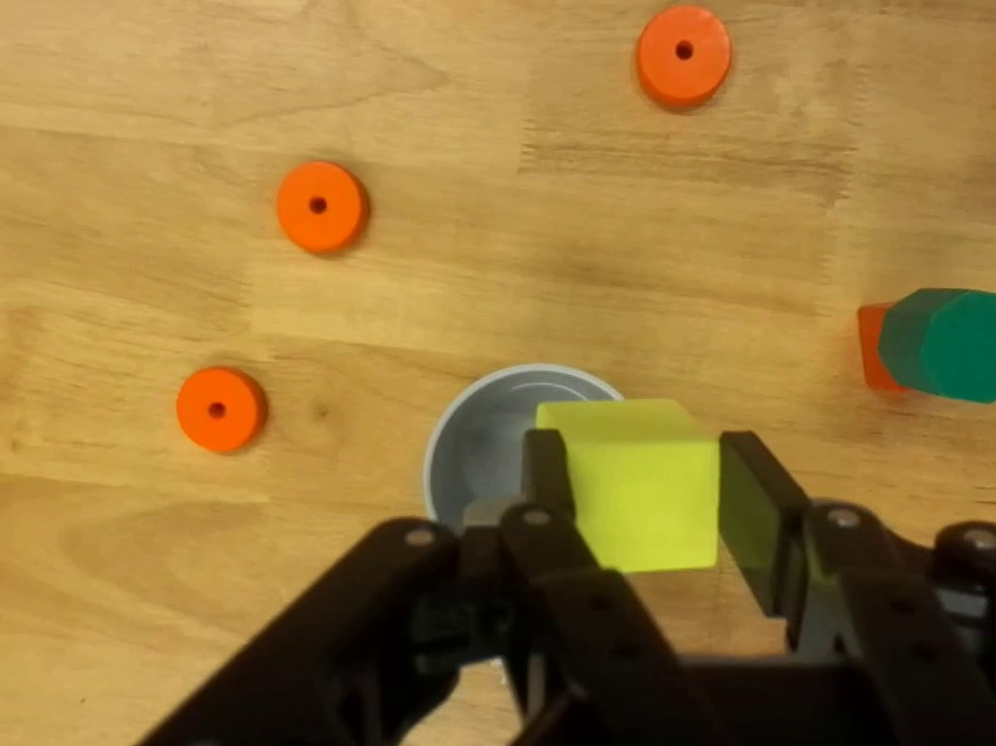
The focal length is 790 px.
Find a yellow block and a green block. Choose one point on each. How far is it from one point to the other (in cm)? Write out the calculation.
Yellow block: at (649, 506), depth ≈ 16.7 cm
Green block: at (980, 346), depth ≈ 26.1 cm
Offset in the image plane ≈ 13.3 cm
Depth offset = 26.1 - 16.7 = 9.4 cm
Distance = sqrt(offset in the image plane^2 + depth offset^2) = sqrt(13.3^2 + 9.4^2) = 16.3 cm
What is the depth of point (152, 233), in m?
0.34
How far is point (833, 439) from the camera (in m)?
0.34
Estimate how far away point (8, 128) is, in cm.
33.8
